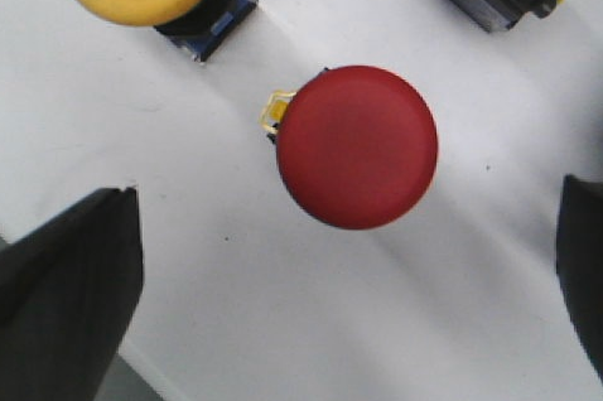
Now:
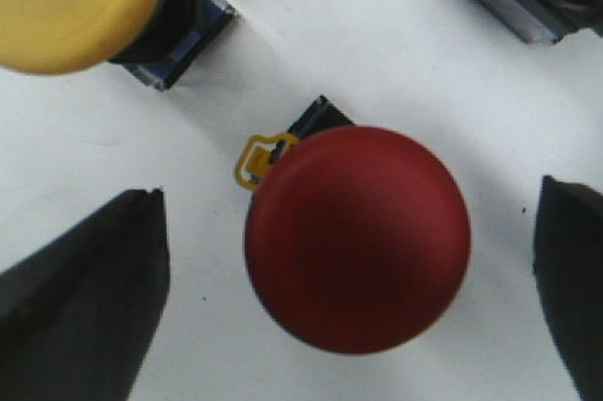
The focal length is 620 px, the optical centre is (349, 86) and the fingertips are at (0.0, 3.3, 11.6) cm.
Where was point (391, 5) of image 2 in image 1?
[380, 1]
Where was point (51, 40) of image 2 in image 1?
out of view
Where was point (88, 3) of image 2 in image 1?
out of view
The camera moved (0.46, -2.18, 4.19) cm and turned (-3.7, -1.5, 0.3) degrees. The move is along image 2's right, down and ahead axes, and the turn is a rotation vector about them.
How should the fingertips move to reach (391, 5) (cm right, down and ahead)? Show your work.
In image 1: (380, 1)
Lens distortion: small
Without the rotation = (380, 1) rotated by (3.7, 1.5, -0.3) degrees = (396, -41)
Disparity in y = -41 - 5 = -46 px
Pixels from centre = -41 - 86 = -127 px
Depth = (focal length * move down - pixels from centre * move ahead) / disparity = (620 * (-2.18) - (-127) * 4.19) / (-46) = (-1351.6 - (-532.13)) / (-46) = -819.47 / (-46) = 17.8 cm
Right of the camera = (x - centre x) * depth / focal length = (391 - 349) * 17.8 / 620 = 1.2 cm
Down from the camera = (y - centre y) * depth / focal length = (5 - 86) * 17.8 / 620 = -2.3 cm
From the fingertips = (right, down, depth) - fingertips = (1.2, -2.3, 17.8) - (0.0, 3.3, 11.6) = (1.2, -5.6, 6.2) cm
Between the fingers? no
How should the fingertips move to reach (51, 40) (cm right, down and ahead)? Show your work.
In image 1: out of view, so can't triangulate
Estimated depth: about 10.3 cm
Right of the camera = (x - centre x) * depth / focal length = (51 - 349) * 10.3 / 620 = -5.0 cm
Down from the camera = (y - centre y) * depth / focal length = (40 - 86) * 10.3 / 620 = -0.8 cm
From the fingertips = (right, down, depth) - fingertips = (-5.0, -0.8, 10.3) - (0.0, 3.3, 11.6) = (-5.0, -4.1, -1.3) cm
Between the fingers? no
